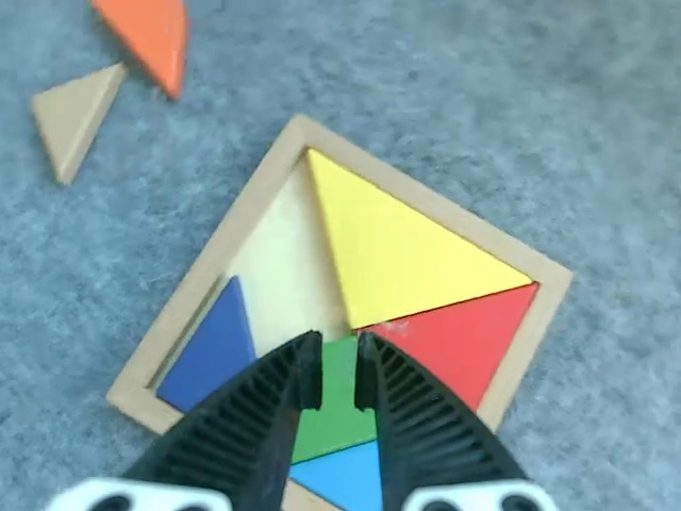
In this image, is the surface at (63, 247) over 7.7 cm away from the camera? Yes.
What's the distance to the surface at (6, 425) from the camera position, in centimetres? It's roughly 16.8 cm from the lens.
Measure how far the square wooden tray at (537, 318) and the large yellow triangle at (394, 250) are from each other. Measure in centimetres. Roughly 5.9 cm.
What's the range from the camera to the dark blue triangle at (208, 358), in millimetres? The camera is 170 mm from the dark blue triangle at (208, 358).
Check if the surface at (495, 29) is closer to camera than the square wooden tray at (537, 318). No.
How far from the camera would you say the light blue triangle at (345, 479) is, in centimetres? Roughly 16.5 cm from the viewpoint.
